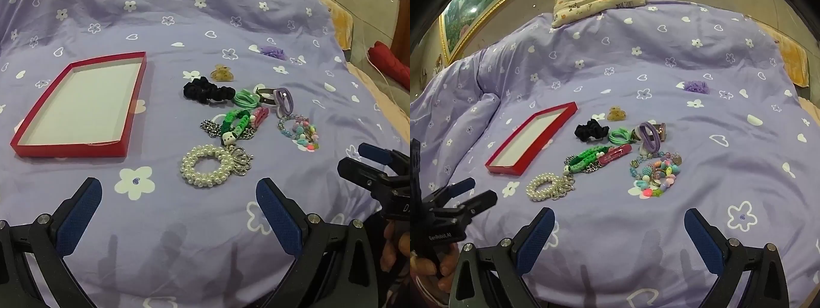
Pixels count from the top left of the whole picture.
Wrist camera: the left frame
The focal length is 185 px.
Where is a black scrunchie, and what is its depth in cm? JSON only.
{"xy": [207, 93], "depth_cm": 30.5}
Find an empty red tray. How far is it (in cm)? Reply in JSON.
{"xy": [68, 148], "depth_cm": 20.8}
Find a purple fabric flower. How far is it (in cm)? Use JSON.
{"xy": [272, 51], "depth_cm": 44.5}
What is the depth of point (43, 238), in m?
0.049
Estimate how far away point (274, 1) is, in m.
0.533
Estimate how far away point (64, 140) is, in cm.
24.8
